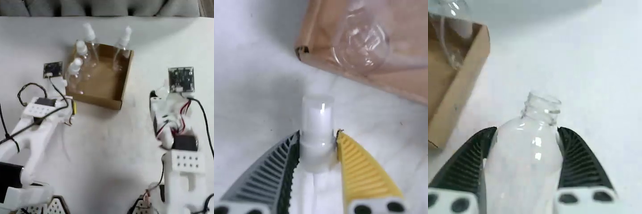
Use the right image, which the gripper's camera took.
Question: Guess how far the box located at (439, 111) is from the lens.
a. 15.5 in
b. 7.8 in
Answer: b

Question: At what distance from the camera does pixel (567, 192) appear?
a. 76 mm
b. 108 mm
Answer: a

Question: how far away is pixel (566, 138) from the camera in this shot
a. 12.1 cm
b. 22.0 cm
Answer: a

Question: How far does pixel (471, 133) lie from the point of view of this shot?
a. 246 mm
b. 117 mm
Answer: a

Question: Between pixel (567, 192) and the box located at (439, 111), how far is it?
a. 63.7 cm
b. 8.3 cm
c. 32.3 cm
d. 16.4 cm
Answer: d

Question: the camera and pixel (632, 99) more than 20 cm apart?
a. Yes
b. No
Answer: a

